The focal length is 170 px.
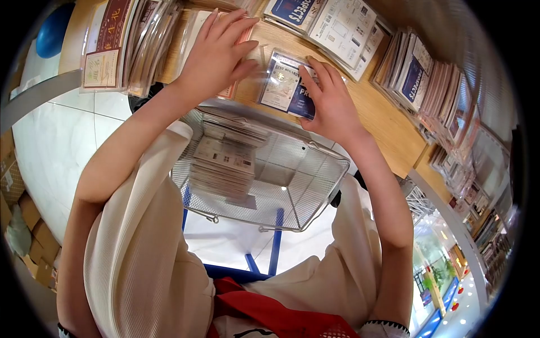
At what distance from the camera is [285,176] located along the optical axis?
0.525 meters

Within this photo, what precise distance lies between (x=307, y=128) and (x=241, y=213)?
413 mm

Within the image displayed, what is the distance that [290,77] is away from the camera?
261 millimetres

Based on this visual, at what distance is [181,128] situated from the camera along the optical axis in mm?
269

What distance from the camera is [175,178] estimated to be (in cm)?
39.6

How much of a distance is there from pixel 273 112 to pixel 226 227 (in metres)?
0.500

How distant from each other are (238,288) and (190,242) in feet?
1.536

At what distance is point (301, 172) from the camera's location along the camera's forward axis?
52.2 centimetres

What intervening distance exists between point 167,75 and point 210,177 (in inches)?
9.64

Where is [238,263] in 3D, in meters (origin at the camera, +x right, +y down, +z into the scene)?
(-0.111, 0.494, 0.810)

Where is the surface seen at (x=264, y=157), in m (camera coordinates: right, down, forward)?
(0.012, -0.032, 0.493)

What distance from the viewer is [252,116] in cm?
41.1

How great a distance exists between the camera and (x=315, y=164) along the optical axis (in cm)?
51.0

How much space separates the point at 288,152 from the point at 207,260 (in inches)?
27.69

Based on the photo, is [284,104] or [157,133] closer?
[157,133]

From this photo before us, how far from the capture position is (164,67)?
0.241 metres

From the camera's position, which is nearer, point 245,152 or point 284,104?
point 284,104

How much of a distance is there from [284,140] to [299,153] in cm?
6.5

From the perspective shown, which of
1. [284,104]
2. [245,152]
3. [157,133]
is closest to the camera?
[157,133]

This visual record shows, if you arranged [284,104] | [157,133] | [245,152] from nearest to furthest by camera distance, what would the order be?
[157,133] → [284,104] → [245,152]

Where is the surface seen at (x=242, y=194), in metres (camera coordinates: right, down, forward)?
(-0.043, 0.064, 0.420)

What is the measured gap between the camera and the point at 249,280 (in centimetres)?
37.6
